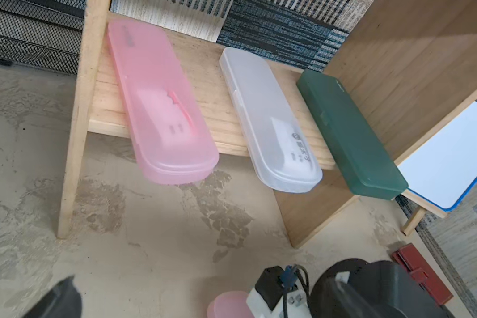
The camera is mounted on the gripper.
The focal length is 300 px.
Operator: Which vertical rule-of-thirds line is the opaque dark green case at (374, 178) nearer to: left or right?
Robot: Right.
Operator: Which way should the opaque dark green case at (374, 178) slide to get farther from the centre of the photo, left or right?
Robot: Right.
